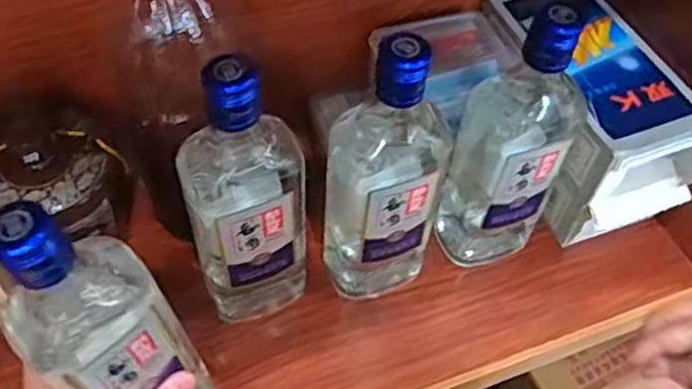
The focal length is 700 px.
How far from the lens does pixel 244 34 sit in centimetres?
52.6

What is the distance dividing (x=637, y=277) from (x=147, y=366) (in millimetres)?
395

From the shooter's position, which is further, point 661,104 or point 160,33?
point 661,104

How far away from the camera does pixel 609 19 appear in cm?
56.2

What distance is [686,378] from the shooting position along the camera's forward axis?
1.354 ft

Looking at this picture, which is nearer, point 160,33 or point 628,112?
point 160,33

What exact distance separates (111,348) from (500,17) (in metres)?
0.393

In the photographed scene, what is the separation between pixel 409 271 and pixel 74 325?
0.941 feet

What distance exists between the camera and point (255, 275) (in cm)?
47.7

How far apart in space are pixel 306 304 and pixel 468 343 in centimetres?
13.3

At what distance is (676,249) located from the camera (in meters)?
0.584

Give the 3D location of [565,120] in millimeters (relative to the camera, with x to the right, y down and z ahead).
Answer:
(145, -49, 463)

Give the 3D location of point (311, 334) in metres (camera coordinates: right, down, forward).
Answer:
(-0.027, 0.109, 0.543)

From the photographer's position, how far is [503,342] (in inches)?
22.28

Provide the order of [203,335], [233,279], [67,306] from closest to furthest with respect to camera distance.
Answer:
[67,306] < [233,279] < [203,335]

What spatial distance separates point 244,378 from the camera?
52.6 cm

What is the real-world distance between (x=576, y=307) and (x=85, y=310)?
1.300ft

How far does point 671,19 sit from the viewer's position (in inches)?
21.48

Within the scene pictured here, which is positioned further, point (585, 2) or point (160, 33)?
point (585, 2)

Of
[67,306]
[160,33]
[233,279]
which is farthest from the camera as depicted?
[233,279]

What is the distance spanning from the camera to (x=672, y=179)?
1.788ft

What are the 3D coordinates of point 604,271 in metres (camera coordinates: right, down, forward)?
(0.211, 0.063, 0.580)
